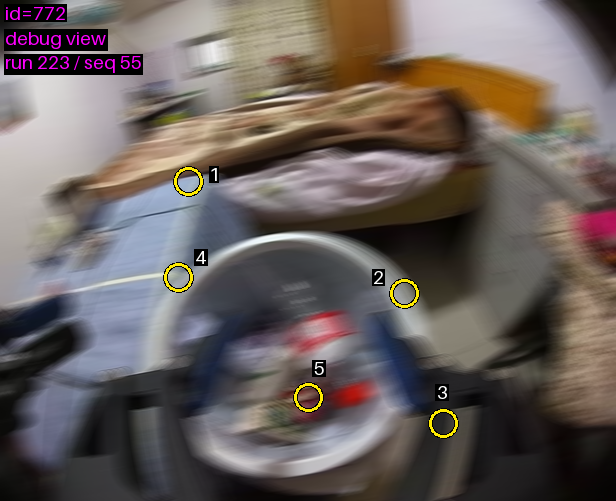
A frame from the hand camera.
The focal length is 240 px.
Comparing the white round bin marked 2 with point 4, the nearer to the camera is the white round bin marked 2.
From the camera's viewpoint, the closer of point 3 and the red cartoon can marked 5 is point 3.
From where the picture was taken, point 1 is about 44.3 cm away.
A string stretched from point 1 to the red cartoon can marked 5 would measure 45.3 cm.
